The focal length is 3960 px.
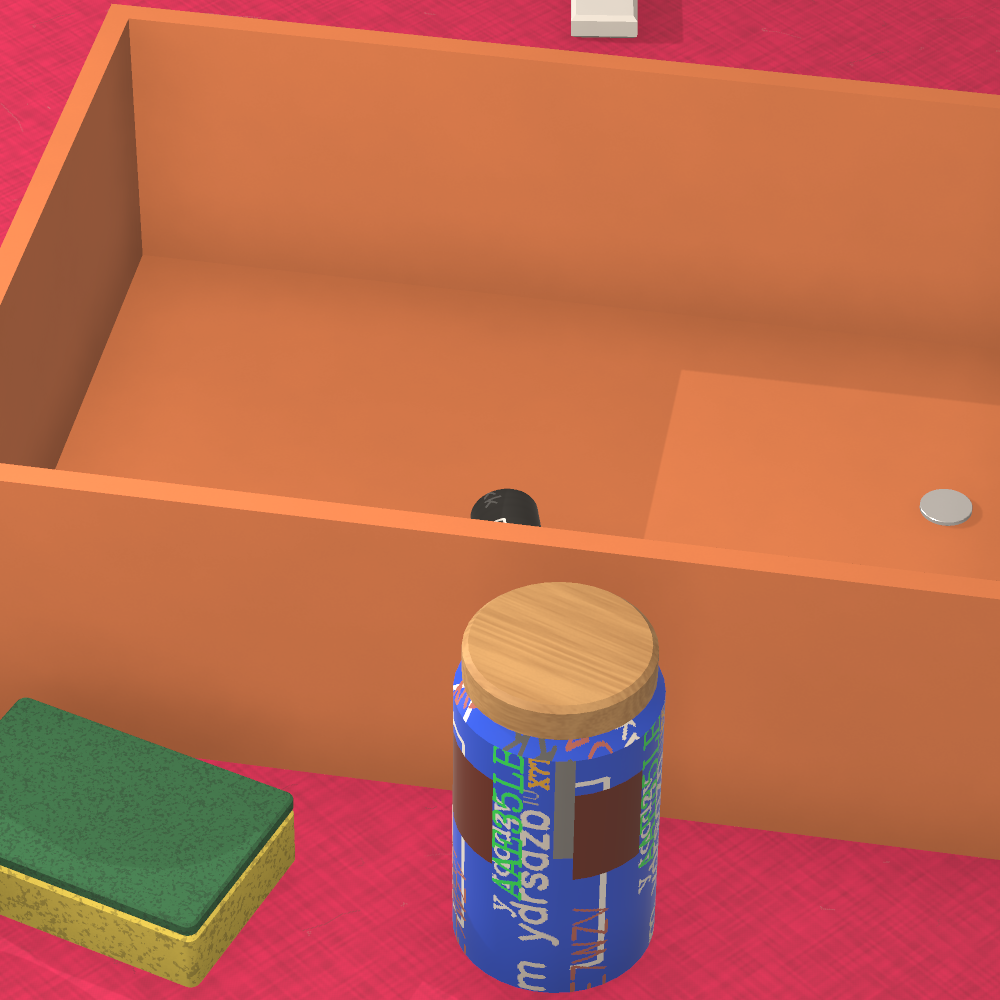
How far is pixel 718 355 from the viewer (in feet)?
5.283

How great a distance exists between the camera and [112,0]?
5.956ft

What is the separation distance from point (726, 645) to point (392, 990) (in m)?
0.163

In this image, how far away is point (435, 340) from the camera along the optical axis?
1.616m

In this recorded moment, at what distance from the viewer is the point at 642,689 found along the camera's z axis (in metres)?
1.268

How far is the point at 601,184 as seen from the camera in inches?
62.85

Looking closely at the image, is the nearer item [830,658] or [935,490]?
[830,658]

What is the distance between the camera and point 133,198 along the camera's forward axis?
5.348 ft

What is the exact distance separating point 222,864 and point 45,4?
596mm

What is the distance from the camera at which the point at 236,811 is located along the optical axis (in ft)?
4.471

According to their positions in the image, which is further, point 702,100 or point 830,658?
point 702,100

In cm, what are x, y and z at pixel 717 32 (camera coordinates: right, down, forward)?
(9.9, -21.2, 180.0)

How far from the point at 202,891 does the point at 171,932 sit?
0.057 ft

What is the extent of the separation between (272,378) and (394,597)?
0.828 feet

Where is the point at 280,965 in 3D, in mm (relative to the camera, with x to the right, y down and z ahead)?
(-75, 159, 1351)

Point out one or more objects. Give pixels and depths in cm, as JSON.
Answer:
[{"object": "coin", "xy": [946, 507], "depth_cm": 153.4}]

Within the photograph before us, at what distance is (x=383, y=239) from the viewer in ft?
5.357
